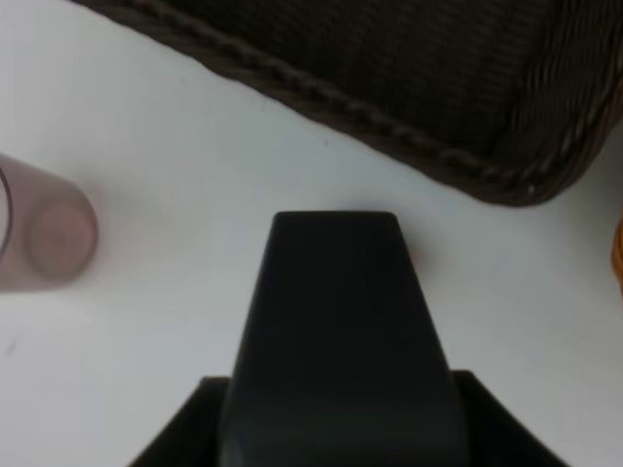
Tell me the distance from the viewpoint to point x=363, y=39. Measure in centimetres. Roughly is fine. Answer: 37 cm
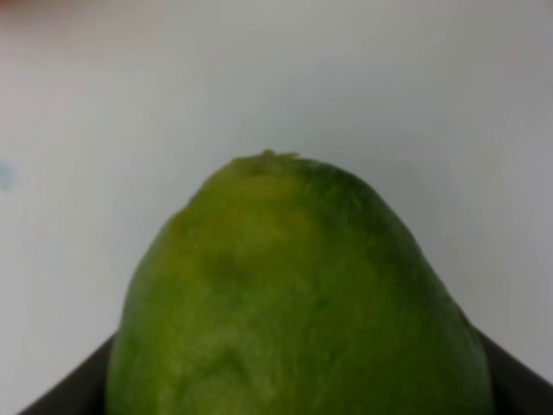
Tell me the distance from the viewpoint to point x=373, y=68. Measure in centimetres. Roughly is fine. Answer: 16 cm
